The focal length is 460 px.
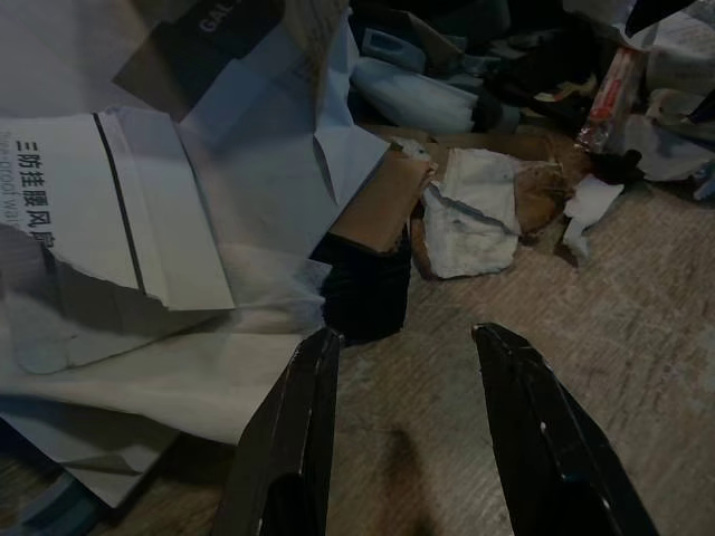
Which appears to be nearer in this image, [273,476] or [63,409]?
[273,476]

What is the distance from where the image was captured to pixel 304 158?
163 millimetres

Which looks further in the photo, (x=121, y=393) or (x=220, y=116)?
(x=220, y=116)

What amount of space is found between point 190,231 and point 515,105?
0.200 meters

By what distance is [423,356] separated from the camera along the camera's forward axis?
0.171 meters

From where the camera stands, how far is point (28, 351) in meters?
0.130

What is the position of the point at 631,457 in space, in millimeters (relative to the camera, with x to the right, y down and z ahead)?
(87, 62, 148)

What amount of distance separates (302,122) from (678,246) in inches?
6.81

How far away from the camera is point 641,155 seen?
0.773 ft

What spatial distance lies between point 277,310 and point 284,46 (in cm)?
10.4

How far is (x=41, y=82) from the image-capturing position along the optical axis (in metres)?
0.174

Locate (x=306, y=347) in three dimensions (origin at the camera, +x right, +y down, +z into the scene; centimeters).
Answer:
(-1.2, 1.7, 9.6)

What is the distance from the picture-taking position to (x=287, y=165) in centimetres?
16.3

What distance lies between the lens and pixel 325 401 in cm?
8.7

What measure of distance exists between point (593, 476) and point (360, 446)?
9.8 centimetres

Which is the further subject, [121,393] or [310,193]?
[310,193]

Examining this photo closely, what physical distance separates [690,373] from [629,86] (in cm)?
16.7

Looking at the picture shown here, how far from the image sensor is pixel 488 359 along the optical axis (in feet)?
0.331

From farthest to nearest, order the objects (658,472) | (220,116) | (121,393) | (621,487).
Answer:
(220,116)
(658,472)
(121,393)
(621,487)

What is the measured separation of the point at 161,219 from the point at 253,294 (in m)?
0.036

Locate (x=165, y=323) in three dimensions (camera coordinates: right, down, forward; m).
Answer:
(-0.059, 0.017, 0.138)

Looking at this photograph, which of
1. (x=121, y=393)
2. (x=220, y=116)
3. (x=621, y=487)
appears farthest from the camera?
(x=220, y=116)

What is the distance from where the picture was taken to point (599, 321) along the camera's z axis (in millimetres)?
180
